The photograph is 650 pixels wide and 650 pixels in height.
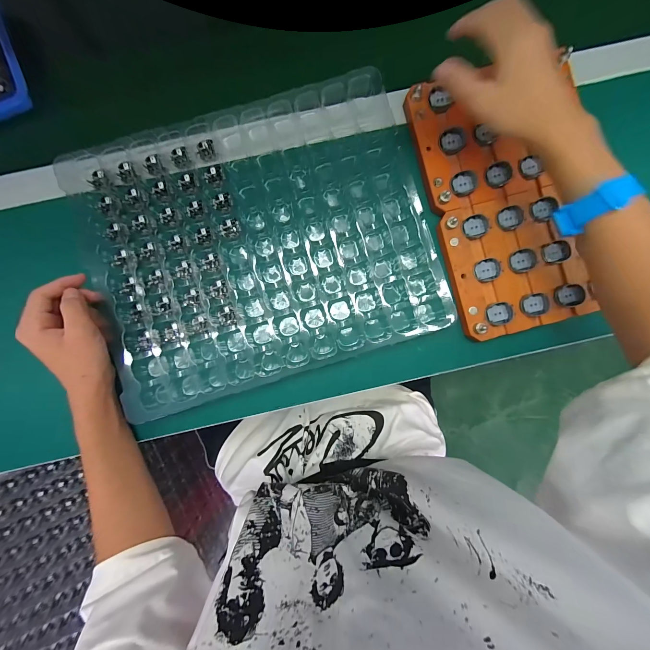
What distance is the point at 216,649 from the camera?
189 mm

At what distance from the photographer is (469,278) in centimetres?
31.3

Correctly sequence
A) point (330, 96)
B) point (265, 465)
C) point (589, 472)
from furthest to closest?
point (265, 465)
point (330, 96)
point (589, 472)

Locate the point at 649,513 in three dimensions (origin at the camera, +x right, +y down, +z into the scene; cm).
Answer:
(19.3, 11.3, 16.7)

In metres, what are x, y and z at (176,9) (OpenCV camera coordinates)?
(-0.516, -1.097, 0.974)

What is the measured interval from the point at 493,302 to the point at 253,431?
1.320 ft

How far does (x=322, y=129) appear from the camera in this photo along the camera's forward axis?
12.60 inches

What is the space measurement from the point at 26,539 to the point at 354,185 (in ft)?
2.248

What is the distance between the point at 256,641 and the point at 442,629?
0.131 meters

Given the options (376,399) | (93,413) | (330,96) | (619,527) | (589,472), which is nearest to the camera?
(619,527)

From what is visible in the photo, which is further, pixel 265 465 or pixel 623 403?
pixel 265 465

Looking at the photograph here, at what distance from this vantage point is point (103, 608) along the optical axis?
0.240 meters

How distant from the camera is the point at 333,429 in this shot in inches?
17.23

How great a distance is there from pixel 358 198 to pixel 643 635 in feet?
1.221

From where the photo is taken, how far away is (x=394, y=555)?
218 millimetres

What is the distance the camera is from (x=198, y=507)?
0.580 m

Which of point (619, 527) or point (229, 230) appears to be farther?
point (229, 230)

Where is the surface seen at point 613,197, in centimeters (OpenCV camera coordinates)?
(22.6, -10.0, 22.0)

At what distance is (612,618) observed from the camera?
5.31 inches

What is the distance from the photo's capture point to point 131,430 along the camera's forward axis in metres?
0.312

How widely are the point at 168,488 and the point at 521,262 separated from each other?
26.20 inches

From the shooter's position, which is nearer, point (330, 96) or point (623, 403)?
point (623, 403)

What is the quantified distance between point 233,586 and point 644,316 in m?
0.390
